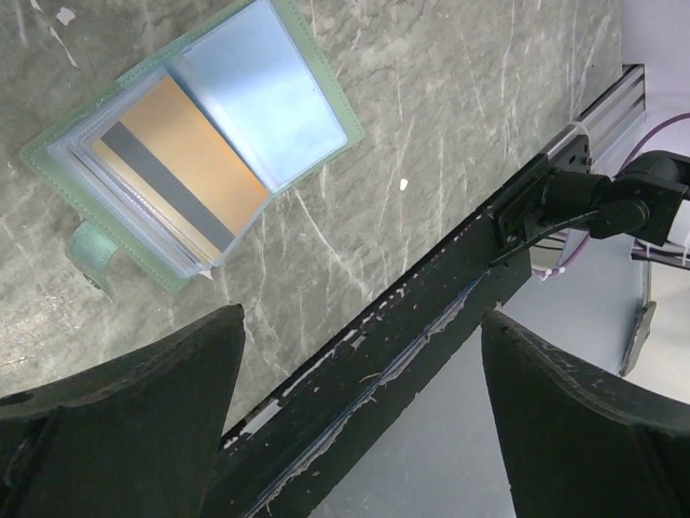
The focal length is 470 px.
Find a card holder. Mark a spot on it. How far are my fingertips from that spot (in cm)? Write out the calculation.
Where the fingertips would meet: pixel (360, 316), depth ≈ 14.9 cm
Card holder: pixel (223, 119), depth ≈ 26.0 cm
Forward = object depth − fingertip depth = 26.0 − 14.9 = 11.1 cm
Right of the fingertips ≈ -8.1 cm
Down from the fingertips ≈ -9.7 cm
Total distance = √(forward² + right² + down²) = √(11.1² + (-8.1)² + (-9.7)²) = 16.8 cm
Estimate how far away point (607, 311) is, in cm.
77.2
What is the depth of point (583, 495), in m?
0.075
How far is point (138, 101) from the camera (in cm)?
22.5
